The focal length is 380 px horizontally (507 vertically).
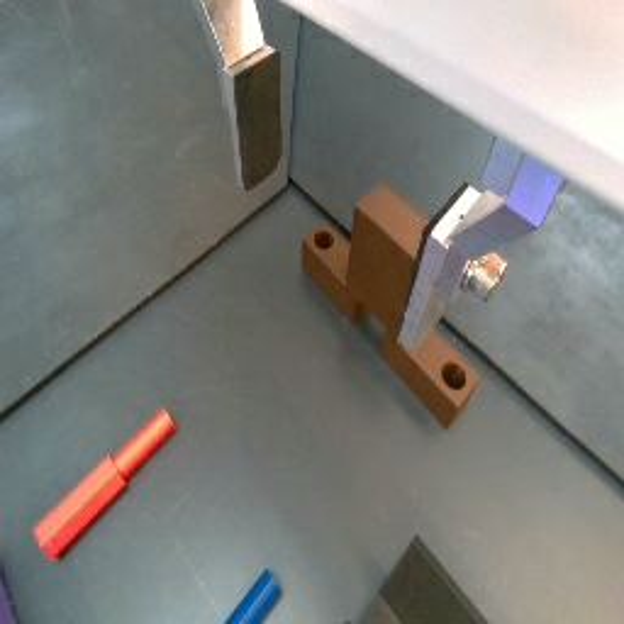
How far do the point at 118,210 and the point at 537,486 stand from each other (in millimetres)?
388

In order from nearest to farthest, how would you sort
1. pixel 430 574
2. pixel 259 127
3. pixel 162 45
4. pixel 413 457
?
pixel 259 127 < pixel 430 574 < pixel 413 457 < pixel 162 45

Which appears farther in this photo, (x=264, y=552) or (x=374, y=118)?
(x=374, y=118)

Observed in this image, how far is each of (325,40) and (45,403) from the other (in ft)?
1.258

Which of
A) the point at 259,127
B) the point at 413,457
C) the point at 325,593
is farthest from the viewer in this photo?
the point at 413,457

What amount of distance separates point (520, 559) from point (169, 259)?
345 mm

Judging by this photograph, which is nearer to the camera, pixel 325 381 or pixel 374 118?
pixel 325 381

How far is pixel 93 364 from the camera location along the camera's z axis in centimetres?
33.4

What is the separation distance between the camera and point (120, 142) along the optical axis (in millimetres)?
341

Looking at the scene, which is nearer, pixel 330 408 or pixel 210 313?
pixel 330 408

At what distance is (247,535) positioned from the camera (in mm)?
271

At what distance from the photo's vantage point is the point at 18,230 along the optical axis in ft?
0.995

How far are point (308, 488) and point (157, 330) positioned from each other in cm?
17.6

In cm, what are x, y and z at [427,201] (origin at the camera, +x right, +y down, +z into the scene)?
(11.6, -8.0, 35.8)

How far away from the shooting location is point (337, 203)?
16.07 inches

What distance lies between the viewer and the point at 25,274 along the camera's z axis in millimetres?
307

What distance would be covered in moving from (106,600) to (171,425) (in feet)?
0.310

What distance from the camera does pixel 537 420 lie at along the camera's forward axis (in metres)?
0.313

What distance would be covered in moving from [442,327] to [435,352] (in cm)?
5.6

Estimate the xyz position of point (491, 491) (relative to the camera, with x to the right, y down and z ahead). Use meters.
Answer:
(0.141, 0.100, 0.286)

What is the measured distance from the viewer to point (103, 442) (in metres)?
0.301

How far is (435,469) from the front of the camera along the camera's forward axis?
294 millimetres

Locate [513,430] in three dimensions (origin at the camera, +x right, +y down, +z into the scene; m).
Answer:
(0.170, 0.071, 0.309)
